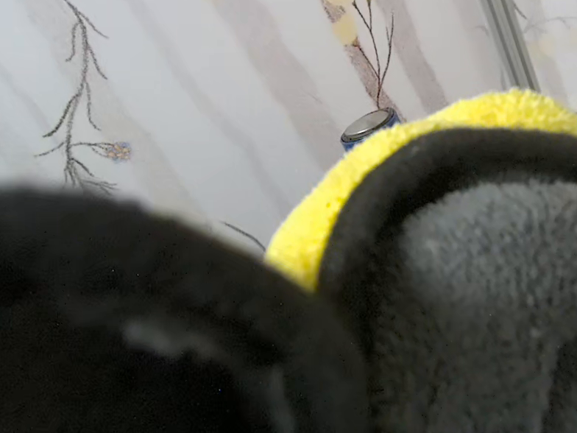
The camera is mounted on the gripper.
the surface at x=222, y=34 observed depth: 63cm
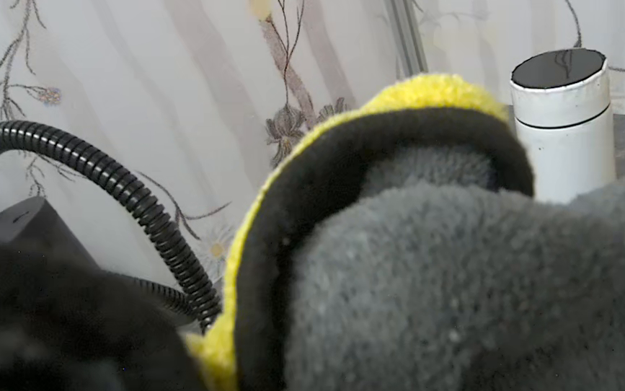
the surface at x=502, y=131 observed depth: 7cm
